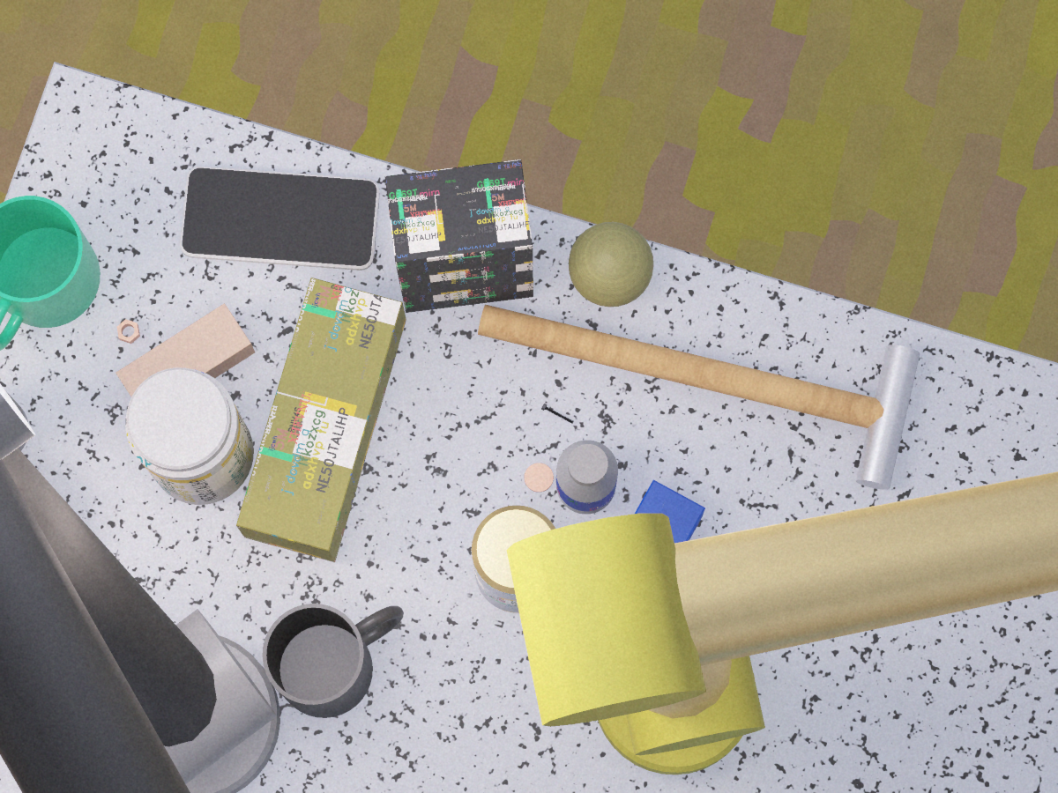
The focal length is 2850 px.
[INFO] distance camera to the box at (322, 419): 7.1 feet
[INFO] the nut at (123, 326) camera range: 7.4 feet
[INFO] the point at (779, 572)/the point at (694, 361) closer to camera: the point at (779, 572)
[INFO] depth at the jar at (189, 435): 6.8 feet
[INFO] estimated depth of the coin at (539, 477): 7.3 feet
